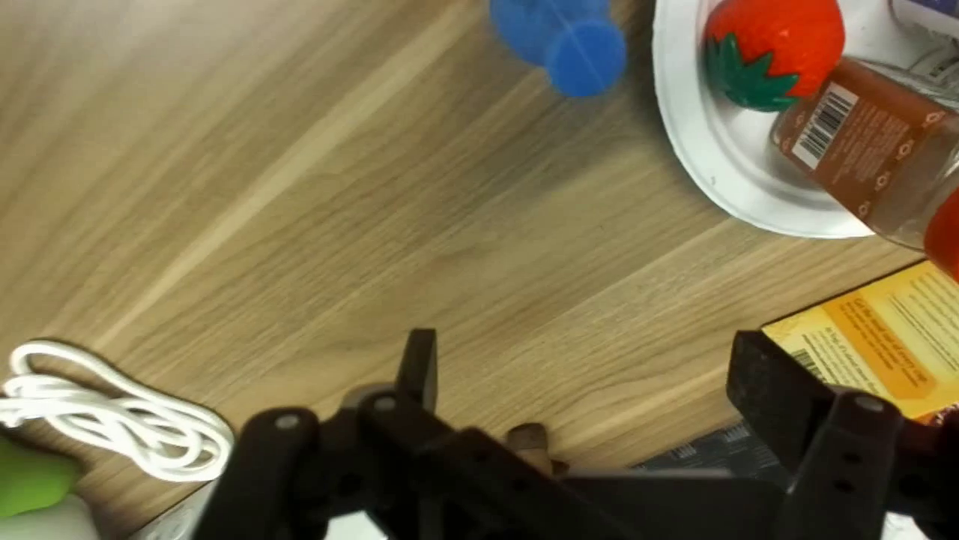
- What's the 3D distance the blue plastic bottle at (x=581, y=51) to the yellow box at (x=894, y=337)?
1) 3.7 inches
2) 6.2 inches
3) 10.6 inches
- 3)
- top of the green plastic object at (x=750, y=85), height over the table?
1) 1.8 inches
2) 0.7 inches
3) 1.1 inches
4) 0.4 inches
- 1)
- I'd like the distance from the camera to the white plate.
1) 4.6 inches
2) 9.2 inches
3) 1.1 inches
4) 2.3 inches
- 2)
